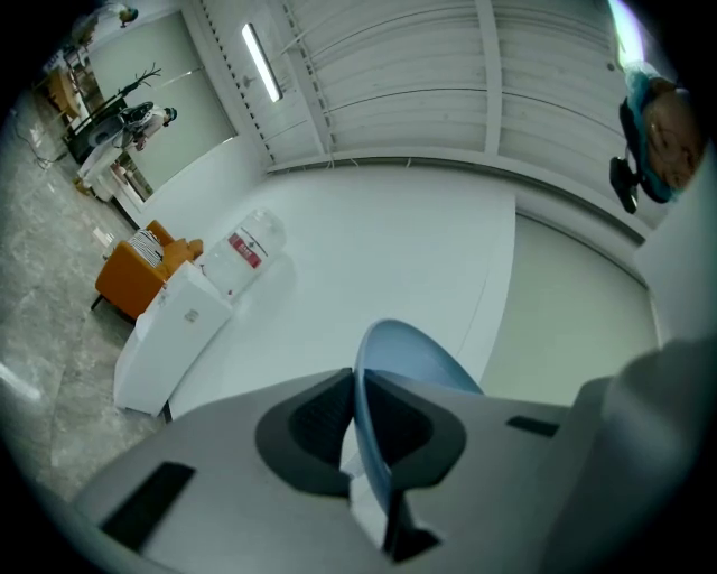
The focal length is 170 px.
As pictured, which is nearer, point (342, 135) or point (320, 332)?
point (320, 332)

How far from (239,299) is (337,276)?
0.599 metres

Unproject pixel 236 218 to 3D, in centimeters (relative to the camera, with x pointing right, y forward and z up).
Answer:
(-153.5, 181.7, 87.7)

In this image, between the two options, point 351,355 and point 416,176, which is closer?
point 351,355

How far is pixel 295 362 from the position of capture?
1.846 feet

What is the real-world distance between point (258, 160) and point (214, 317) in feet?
11.764

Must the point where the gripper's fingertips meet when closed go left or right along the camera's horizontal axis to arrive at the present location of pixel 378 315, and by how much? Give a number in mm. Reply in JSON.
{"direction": "right", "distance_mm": 69}

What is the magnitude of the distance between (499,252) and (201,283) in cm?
134.7

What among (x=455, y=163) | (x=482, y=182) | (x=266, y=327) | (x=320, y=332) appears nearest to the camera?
(x=320, y=332)

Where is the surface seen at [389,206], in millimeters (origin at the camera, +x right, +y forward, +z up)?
(212, 1025, 516)

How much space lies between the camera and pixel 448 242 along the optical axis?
722mm

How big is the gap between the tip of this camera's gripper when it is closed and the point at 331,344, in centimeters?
49.9

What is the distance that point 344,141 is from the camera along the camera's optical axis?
5.935 ft

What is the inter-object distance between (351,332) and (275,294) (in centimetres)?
46.0

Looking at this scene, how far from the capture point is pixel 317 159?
205.4 cm

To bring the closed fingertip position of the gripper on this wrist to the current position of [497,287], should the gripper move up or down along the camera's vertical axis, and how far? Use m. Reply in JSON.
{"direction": "up", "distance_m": 0.048}

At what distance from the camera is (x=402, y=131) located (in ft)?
4.339

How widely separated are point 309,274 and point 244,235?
37.8 centimetres

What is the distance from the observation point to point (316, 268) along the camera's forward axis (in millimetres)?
830

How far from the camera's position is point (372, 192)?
4.004 feet

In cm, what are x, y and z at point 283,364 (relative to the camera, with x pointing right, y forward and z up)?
(-26.9, 56.5, -29.2)

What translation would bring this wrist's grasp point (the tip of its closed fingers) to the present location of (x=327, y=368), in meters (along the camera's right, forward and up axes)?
(-0.104, 0.415, -0.220)

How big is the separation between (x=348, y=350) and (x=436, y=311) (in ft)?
1.081

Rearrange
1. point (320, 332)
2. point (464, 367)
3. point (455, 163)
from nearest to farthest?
point (464, 367), point (320, 332), point (455, 163)

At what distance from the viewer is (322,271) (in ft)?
2.641

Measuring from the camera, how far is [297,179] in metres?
2.045

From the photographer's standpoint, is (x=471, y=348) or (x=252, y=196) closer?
(x=471, y=348)
